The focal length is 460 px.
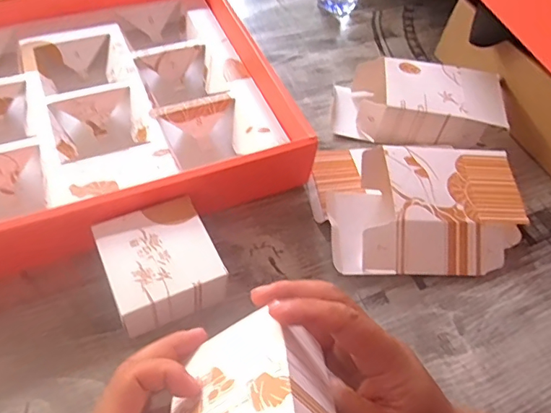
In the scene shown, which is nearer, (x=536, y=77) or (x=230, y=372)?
(x=230, y=372)

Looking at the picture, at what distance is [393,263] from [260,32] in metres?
0.359

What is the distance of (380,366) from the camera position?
0.925 feet

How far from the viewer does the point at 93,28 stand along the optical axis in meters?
0.540

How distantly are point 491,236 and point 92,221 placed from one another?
36.8cm

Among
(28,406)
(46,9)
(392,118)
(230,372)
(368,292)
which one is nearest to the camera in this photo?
(230,372)

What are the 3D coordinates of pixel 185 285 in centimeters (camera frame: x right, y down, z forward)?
(-7.0, 6.2, 35.7)

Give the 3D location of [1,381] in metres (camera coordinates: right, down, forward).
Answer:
(-0.213, 0.136, 0.350)

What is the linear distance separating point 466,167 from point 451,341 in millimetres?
173

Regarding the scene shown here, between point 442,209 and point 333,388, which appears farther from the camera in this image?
point 442,209

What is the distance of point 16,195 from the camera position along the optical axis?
1.435ft

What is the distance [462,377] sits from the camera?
1.296ft

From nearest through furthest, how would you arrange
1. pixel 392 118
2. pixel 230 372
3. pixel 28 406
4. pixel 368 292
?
pixel 230 372 < pixel 28 406 < pixel 368 292 < pixel 392 118

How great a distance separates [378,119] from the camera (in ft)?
1.680

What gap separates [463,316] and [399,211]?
10.9 cm

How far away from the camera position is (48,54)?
1.725ft

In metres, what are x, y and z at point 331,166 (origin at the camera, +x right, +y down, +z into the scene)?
(0.058, -0.042, 0.491)

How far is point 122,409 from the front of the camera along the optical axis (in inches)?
9.75

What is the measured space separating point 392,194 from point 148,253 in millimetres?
234

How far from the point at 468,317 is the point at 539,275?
3.64 inches

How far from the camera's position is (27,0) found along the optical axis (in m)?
0.564

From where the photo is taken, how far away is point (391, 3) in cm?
72.8

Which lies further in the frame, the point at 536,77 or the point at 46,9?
the point at 46,9
